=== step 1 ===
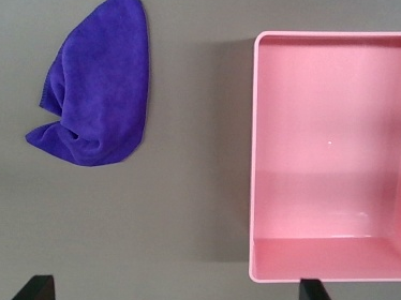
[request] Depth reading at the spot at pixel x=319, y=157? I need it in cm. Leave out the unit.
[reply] 59
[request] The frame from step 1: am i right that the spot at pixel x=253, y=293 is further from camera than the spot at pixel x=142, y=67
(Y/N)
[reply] Y
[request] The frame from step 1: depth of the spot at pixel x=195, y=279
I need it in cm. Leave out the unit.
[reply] 66
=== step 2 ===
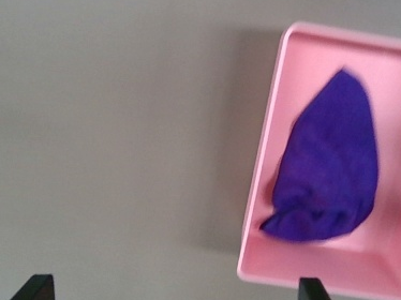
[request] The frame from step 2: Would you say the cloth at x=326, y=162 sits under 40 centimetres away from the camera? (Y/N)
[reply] N
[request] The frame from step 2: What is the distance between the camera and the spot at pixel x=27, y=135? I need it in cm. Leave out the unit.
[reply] 60
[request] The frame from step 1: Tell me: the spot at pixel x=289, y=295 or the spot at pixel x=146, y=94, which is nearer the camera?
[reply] spot at pixel x=146, y=94
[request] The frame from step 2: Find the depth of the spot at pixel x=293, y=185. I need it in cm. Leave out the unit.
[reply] 57
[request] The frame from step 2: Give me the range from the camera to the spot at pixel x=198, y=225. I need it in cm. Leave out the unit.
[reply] 63
